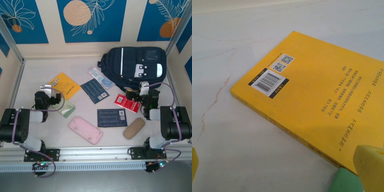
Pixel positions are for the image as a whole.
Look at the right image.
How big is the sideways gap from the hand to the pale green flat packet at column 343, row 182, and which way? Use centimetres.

right: 5.2 cm

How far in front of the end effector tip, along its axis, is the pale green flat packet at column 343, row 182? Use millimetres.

9 mm

